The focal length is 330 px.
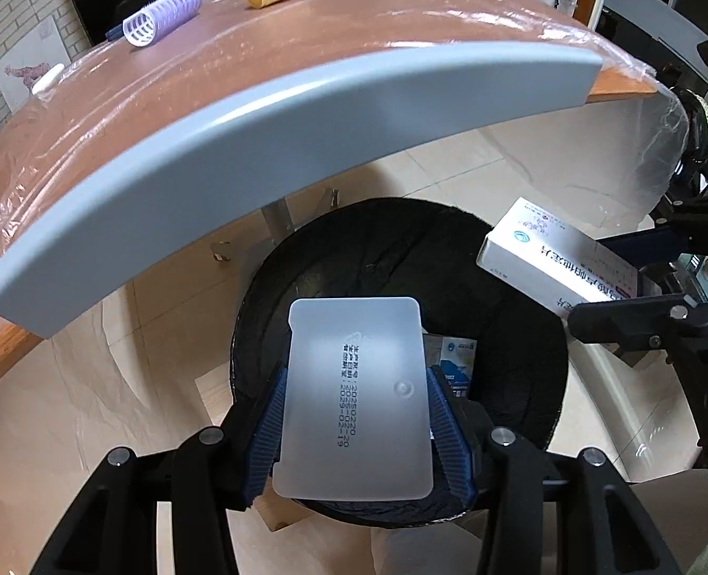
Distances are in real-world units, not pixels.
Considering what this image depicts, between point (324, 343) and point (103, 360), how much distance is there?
1.706 ft

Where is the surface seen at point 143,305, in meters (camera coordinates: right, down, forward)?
(-0.731, 0.055, 0.956)

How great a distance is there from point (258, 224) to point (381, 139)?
1.024 m

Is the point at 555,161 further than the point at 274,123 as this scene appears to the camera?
Yes

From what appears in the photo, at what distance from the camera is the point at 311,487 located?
0.090 meters

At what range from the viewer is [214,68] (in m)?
0.123

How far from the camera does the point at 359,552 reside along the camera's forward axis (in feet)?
1.929

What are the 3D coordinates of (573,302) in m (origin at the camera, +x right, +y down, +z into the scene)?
(0.087, 0.005, 0.107)

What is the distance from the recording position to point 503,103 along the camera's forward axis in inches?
4.34

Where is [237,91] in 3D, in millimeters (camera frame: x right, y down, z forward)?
(-47, -80, 109)

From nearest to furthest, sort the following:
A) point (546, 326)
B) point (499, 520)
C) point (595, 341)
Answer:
point (499, 520) → point (595, 341) → point (546, 326)

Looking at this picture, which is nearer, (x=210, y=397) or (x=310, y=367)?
(x=310, y=367)

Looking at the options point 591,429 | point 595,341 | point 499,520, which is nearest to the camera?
point 499,520

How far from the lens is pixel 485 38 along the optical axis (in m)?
0.134

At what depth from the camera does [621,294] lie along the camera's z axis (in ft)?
0.338

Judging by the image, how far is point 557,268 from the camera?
4.40 inches

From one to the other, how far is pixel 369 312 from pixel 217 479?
0.085 metres

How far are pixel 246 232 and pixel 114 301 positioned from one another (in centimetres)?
58.0

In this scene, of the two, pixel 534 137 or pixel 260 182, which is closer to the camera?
pixel 260 182

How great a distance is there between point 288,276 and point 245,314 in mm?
51

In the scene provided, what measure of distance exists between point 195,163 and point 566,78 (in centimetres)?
16.6

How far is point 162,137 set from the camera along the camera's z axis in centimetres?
6.8

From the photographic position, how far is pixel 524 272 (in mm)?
117
